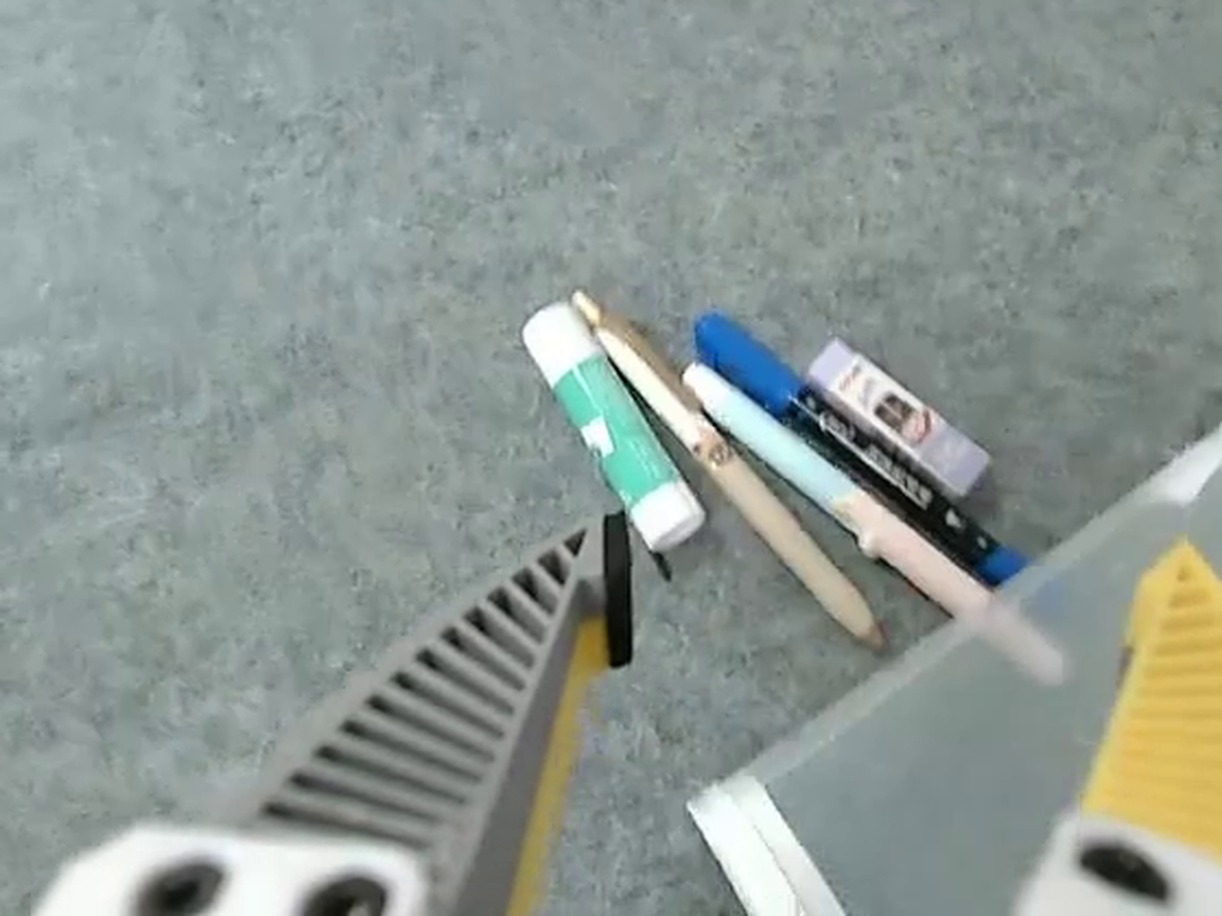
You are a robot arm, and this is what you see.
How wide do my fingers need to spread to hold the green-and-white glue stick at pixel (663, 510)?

about 1.9 cm

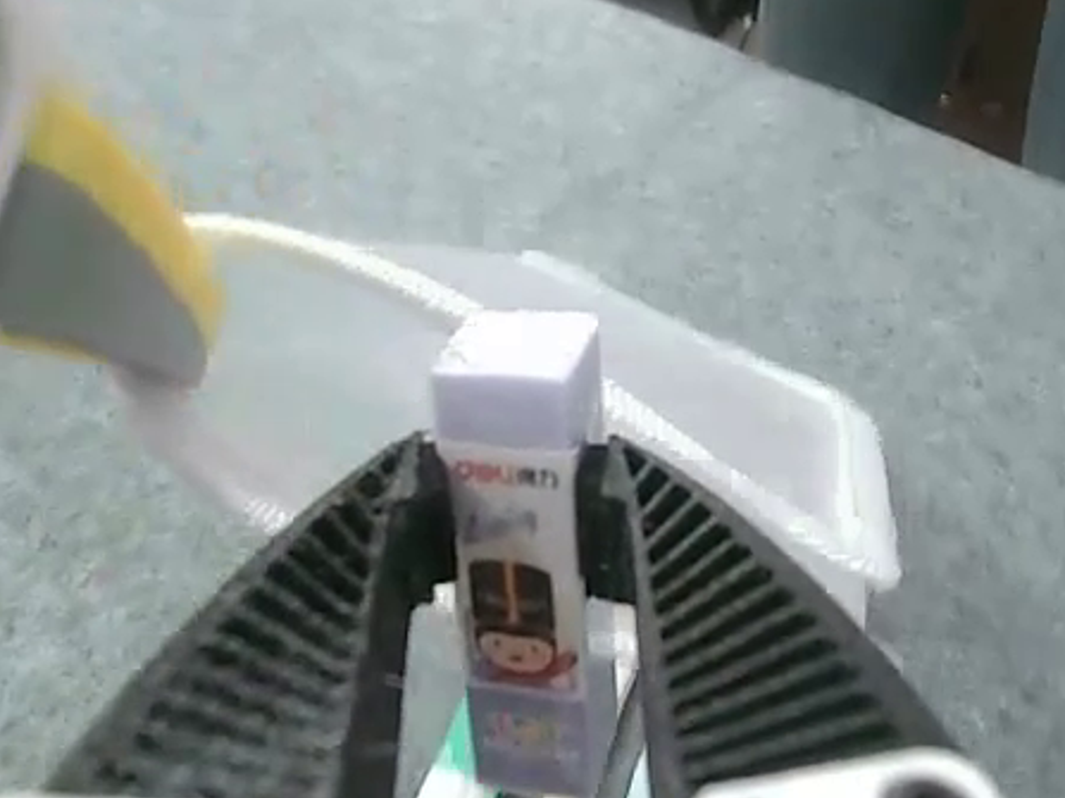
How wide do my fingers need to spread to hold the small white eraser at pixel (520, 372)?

about 2.1 cm

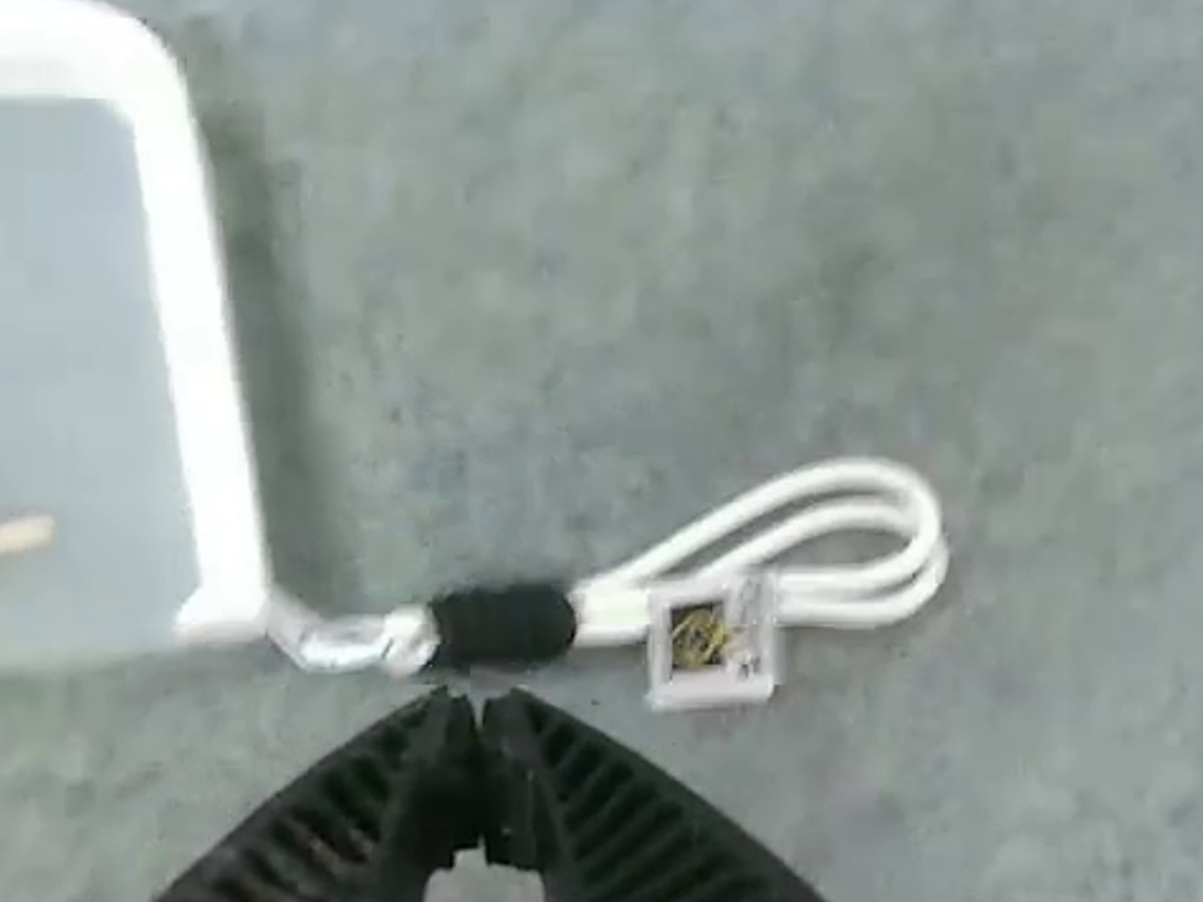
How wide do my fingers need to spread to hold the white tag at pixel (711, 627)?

about 3.0 cm

